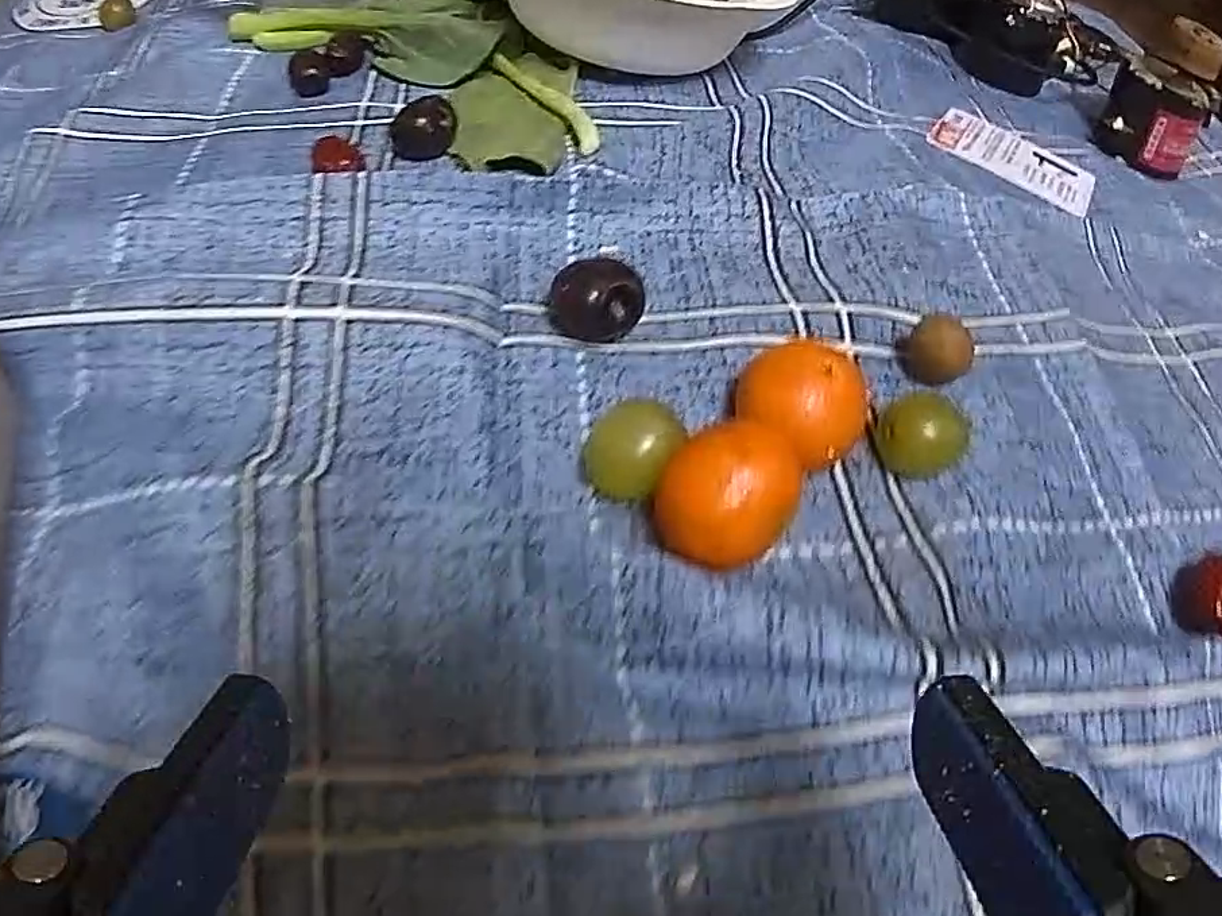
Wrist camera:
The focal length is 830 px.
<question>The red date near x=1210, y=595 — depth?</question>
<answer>The depth is 18.4cm.</answer>
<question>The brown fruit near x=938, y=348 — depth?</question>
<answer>The depth is 23.8cm.</answer>
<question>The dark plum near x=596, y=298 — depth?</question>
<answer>The depth is 23.2cm.</answer>
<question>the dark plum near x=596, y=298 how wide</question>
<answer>I'd say 2.9cm.</answer>
